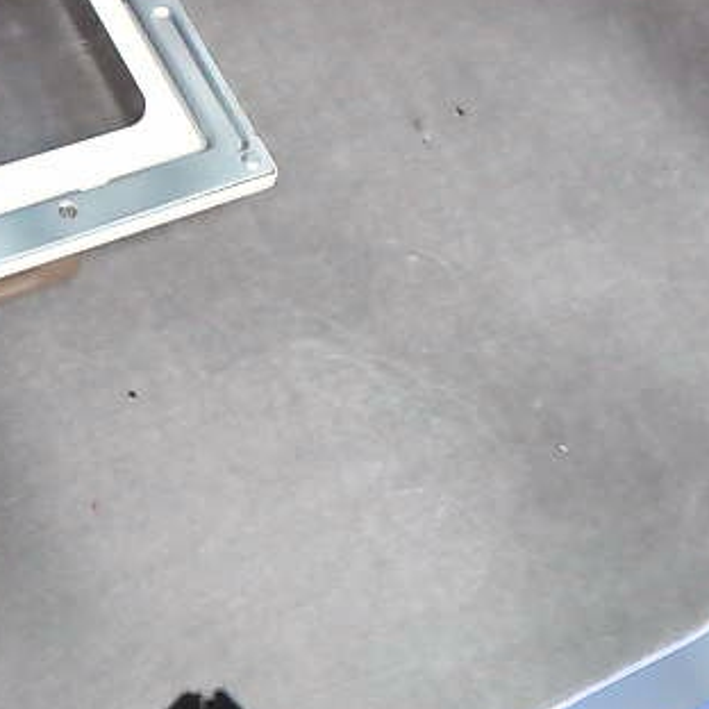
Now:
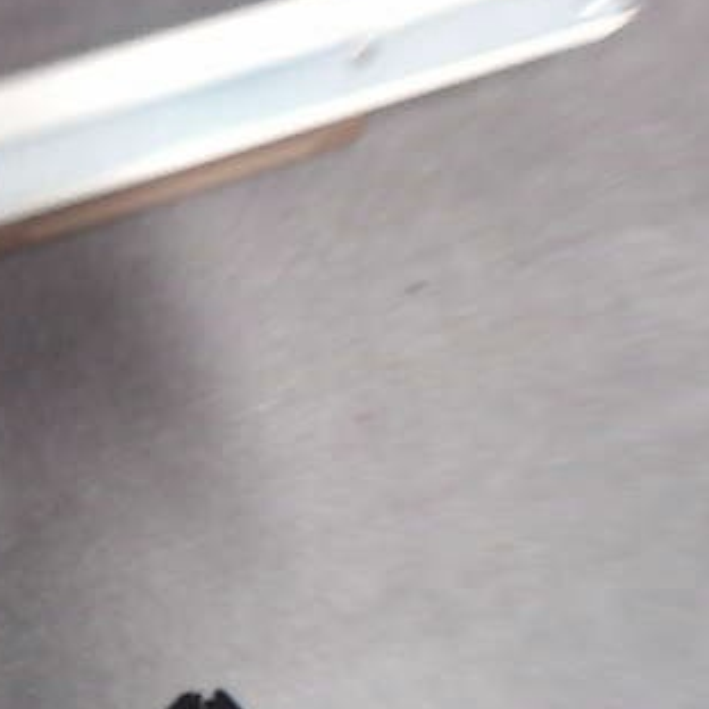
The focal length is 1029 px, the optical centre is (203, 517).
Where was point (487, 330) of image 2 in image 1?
[192, 426]
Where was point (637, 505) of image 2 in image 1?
[320, 559]
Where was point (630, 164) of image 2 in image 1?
[294, 288]
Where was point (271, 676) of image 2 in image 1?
out of view
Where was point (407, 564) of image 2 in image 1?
[140, 624]
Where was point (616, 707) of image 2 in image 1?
out of view
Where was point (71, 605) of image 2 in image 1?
out of view
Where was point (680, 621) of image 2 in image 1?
[360, 649]
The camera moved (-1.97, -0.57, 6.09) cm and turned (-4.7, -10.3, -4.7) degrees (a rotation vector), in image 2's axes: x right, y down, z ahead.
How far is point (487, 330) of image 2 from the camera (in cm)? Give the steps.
Same point in image 1: (192, 426)
Lens distortion: small
Without the rotation = (192, 426) rotated by (4.7, 10.3, 4.7) degrees = (391, 345)
Parallax in x = 391 - 487 = -96 px
Pixels from centre = 391 - 203 = 188 px
Depth = (focal length * move right - pixels from centre * move ahead) / parallax = (1029 * (-1.97) - 188 * 6.09) / (-96) = (-2027.13 - 1144.92) / (-96) = -3172.05 / (-96) = 33.0 cm
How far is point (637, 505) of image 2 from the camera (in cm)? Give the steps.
Same point in image 1: (320, 559)
Lens distortion: small
Without the rotation = (320, 559) rotated by (4.7, 10.3, 4.7) degrees = (513, 492)
Parallax in x = 513 - 637 = -124 px
Pixels from centre = 513 - 203 = 310 px
Depth = (focal length * move right - pixels from centre * move ahead) / parallax = (1029 * (-1.97) - 310 * 6.09) / (-124) = (-2027.13 - 1887.9) / (-124) = -3915.03 / (-124) = 31.6 cm
